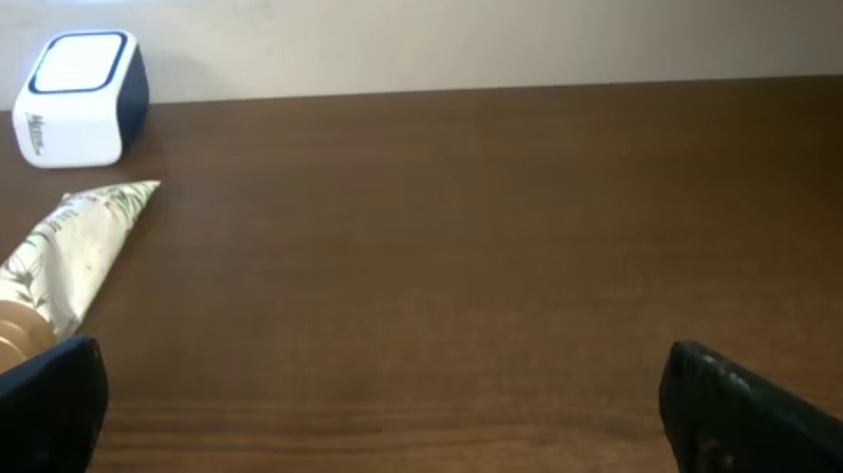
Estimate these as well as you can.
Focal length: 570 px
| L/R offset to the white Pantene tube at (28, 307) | Left: 187 mm. |
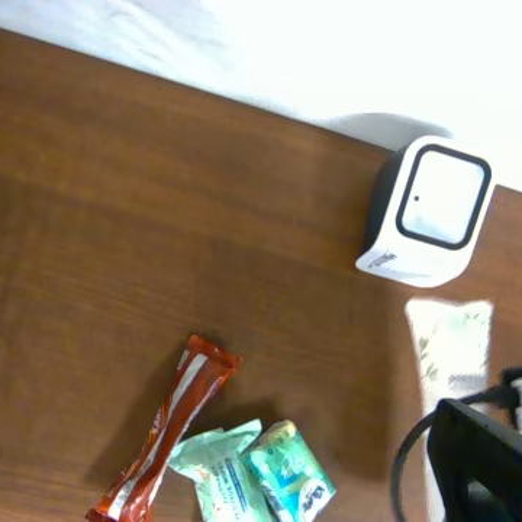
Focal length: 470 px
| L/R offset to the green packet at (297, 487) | Right: 81 mm. |
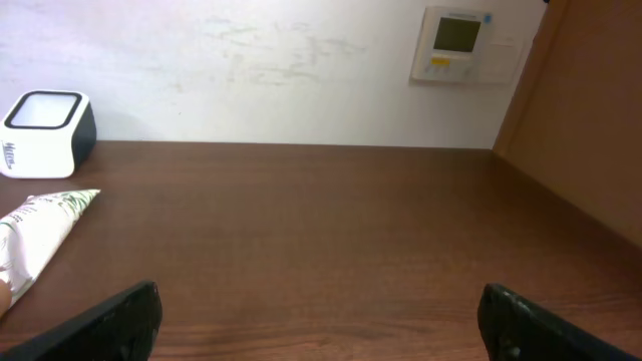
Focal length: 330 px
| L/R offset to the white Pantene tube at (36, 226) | Left: 276 mm. |
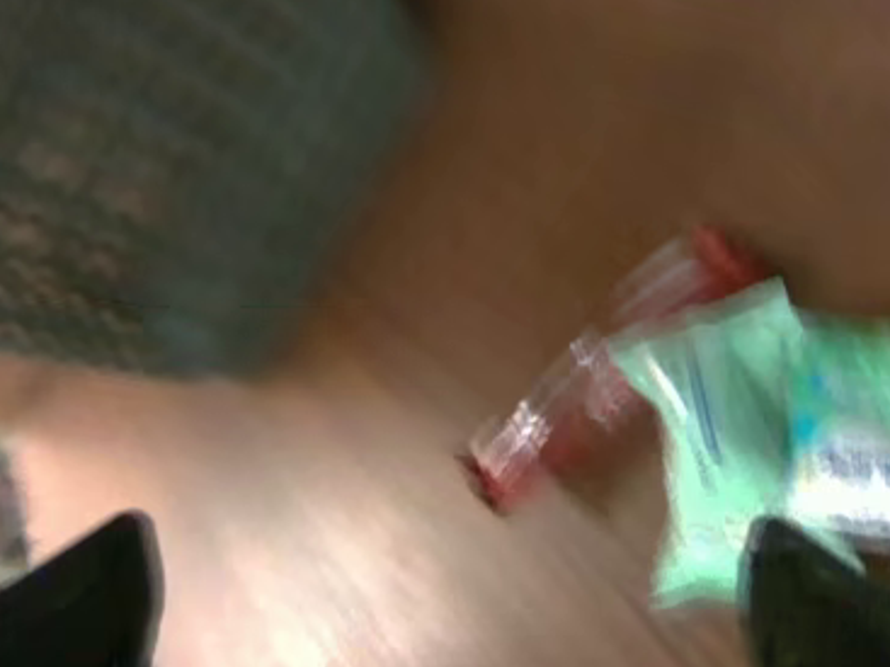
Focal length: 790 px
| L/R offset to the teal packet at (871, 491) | Right: 141 mm. |
